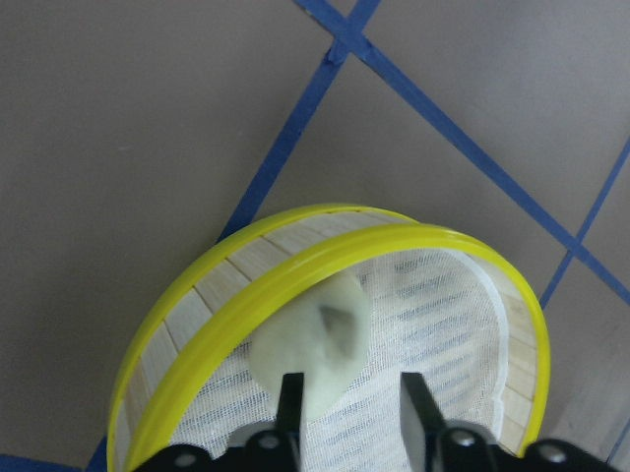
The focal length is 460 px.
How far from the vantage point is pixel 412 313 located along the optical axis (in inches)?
9.39

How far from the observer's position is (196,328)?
0.535 feet

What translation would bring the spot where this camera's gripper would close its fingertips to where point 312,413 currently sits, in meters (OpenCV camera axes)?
(-0.015, 0.023, 0.048)

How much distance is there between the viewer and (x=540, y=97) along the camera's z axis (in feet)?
0.941

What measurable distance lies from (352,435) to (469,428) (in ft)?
0.470

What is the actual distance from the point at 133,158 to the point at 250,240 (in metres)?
0.058

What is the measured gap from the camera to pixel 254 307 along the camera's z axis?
0.517 feet

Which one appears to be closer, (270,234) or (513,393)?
(270,234)

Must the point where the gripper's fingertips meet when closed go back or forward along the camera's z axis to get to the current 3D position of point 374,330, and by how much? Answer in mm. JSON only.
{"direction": "forward", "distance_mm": 71}

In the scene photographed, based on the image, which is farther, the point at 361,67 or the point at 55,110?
the point at 361,67

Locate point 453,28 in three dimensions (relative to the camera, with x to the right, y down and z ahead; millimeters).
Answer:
(71, -110, 242)

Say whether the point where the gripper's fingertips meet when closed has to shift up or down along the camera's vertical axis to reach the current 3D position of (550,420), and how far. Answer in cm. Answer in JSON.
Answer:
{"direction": "down", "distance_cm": 10.0}

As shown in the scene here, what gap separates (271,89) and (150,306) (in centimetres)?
11.0

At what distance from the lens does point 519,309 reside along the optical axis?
0.806 ft

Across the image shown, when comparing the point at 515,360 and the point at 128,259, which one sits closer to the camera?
the point at 128,259

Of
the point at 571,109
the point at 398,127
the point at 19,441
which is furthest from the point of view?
the point at 571,109

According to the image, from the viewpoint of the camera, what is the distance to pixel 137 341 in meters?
0.194

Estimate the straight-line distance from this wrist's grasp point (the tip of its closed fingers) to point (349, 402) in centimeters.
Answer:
8.1

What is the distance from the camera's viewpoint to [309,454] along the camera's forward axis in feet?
0.760

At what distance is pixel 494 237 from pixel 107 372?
0.237 m

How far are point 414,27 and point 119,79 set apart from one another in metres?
0.144

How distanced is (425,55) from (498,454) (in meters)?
0.195

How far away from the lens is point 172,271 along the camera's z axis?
202 millimetres

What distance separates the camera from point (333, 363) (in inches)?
8.13

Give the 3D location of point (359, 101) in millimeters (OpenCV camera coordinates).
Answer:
(20, -66, 226)

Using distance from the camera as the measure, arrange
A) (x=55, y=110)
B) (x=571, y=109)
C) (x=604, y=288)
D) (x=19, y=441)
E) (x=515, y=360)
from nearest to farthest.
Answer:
1. (x=55, y=110)
2. (x=19, y=441)
3. (x=515, y=360)
4. (x=571, y=109)
5. (x=604, y=288)

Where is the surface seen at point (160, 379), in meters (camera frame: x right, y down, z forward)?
(-0.055, 0.050, 0.159)
